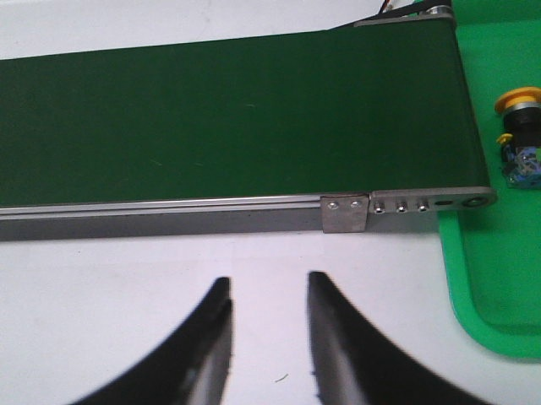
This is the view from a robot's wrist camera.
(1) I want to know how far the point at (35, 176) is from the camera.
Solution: 12.6 inches
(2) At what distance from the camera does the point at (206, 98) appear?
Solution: 13.0 inches
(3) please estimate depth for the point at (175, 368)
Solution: 2.8 inches
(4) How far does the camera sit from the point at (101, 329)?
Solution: 13.1 inches
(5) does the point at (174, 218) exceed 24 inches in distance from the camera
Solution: No
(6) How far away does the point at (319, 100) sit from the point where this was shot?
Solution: 12.5 inches
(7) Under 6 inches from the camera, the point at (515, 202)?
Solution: No
